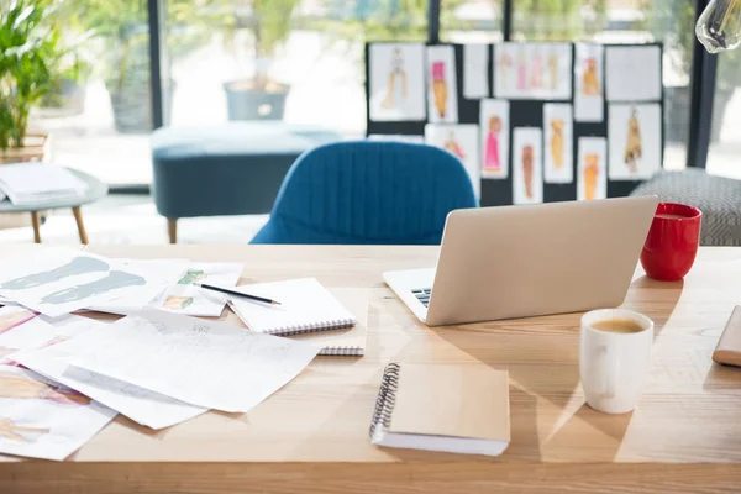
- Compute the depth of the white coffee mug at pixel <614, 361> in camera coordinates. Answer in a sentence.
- That's 1.55 meters.
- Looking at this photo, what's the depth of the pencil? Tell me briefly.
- Depth: 1.85 meters.
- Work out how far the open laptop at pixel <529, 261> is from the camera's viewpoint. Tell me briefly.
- Approximately 1.75 meters.
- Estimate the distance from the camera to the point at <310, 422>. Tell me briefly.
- 1.53 meters or so.
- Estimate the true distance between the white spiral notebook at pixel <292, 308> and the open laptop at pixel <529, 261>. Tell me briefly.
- Around 0.31 meters.
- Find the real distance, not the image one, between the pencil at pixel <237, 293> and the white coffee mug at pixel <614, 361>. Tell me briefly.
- About 0.53 meters, straight-line.
